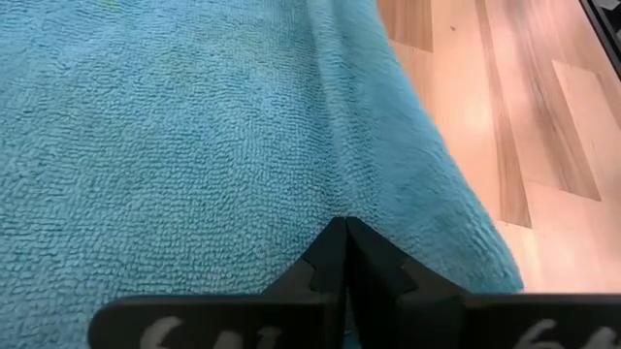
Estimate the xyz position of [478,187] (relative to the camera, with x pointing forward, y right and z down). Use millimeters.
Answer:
(125, 66, 4)

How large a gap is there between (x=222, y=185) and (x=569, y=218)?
0.139m

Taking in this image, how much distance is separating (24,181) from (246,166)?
0.070 metres

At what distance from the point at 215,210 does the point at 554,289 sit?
12.3 centimetres

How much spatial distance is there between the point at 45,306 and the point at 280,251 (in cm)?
6.5

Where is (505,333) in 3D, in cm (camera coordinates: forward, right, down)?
(3.6, 2.2, 1.8)

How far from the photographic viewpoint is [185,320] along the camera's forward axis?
0.117ft

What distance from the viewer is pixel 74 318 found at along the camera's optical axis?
84mm

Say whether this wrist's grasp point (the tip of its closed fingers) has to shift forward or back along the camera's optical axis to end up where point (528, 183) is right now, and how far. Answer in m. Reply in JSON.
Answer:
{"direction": "forward", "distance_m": 0.022}

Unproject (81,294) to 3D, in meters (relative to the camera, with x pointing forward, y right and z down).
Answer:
(0.087, -0.065, 0.033)

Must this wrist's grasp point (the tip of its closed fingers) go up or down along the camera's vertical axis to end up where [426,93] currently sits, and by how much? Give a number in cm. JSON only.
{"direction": "up", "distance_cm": 5.8}

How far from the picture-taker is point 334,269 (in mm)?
68

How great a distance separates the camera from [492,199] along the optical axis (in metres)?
0.123

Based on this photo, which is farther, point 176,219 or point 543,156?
point 543,156

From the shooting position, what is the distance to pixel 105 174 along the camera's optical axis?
0.105 meters

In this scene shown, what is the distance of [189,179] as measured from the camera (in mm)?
109

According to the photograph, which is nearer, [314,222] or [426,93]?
[314,222]

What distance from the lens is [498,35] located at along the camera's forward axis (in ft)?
0.589

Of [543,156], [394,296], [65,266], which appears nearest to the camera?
[394,296]

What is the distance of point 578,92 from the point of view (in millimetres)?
171

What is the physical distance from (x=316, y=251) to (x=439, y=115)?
0.306ft

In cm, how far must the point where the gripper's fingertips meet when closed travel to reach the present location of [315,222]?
1.0

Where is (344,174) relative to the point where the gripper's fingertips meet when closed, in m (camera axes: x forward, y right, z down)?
(0.010, 0.002, -0.020)

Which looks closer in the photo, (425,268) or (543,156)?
(425,268)

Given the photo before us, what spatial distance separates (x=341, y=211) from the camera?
0.113 metres

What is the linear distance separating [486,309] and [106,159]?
11.8cm

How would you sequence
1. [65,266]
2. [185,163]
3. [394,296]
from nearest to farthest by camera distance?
1. [394,296]
2. [65,266]
3. [185,163]
